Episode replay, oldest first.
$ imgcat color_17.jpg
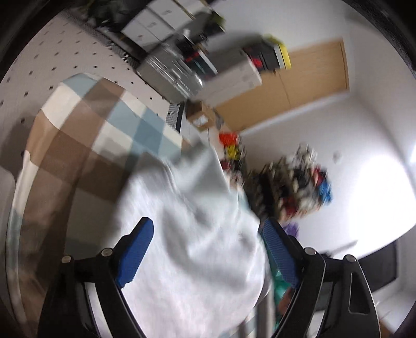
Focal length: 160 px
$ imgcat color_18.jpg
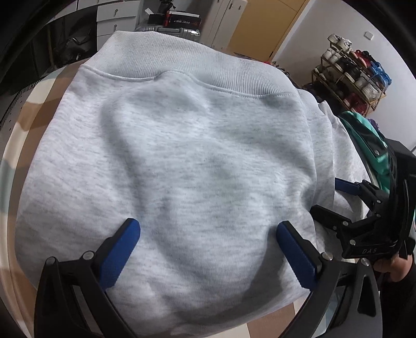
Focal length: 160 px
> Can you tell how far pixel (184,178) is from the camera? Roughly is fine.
0.1 m.
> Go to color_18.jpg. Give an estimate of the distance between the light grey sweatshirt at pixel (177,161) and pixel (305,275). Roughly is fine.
0.1 m.
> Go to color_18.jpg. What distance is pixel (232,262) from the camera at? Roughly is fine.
0.1 m.
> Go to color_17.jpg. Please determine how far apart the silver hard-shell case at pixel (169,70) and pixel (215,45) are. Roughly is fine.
0.8 m.
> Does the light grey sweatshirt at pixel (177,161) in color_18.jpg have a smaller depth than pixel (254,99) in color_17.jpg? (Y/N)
Y.
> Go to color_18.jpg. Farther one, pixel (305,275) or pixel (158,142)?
Pixel (158,142).
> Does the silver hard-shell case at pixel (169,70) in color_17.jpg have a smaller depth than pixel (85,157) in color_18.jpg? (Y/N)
N.
